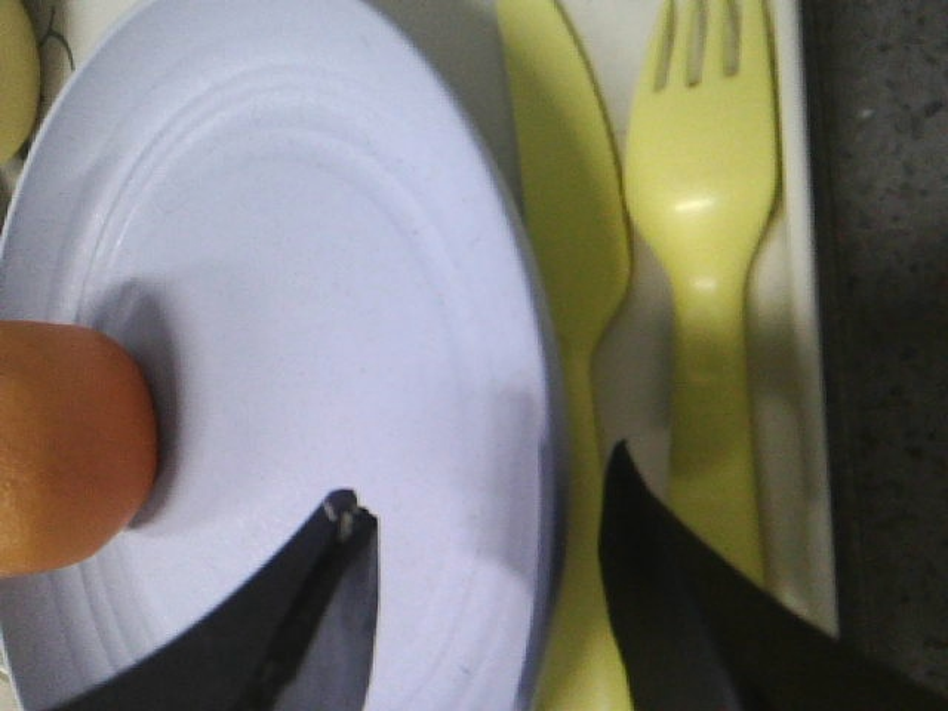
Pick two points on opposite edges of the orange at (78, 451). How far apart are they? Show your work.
Real size ≈ 6.5 cm
Edges: (78, 326), (78, 560)
Apparent size = 560 - 326 = 234 px
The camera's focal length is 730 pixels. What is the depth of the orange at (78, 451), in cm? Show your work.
Depth = focal length · real size / apparent size = 730 · 6.5 / 234 = 20.3 cm
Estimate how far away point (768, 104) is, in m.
0.118
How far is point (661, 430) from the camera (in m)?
0.133
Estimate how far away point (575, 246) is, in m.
0.142
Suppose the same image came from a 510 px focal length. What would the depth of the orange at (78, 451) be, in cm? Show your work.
Depth = focal length · real size / apparent size = 510 · 6.5 / 234 = 14.2 cm
